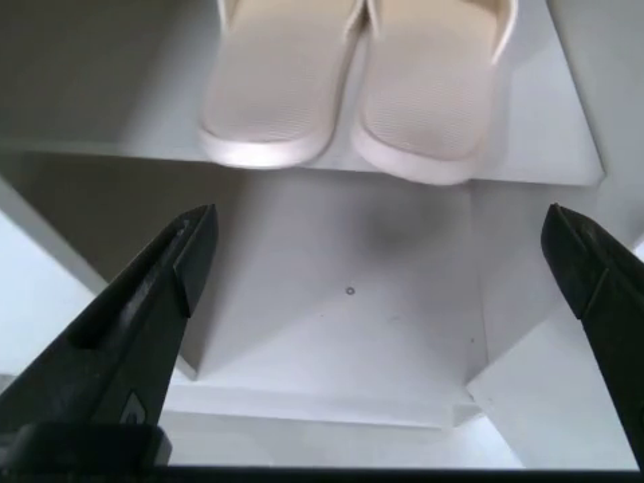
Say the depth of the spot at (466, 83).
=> About 22.1 centimeters.
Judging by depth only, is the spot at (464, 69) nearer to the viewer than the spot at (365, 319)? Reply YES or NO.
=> YES.
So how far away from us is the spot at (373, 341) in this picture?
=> About 37.0 centimeters.
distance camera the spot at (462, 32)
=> About 22.8 centimeters.
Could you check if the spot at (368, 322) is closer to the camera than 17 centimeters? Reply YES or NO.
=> NO.
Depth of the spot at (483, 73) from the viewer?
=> About 22.0 centimeters.
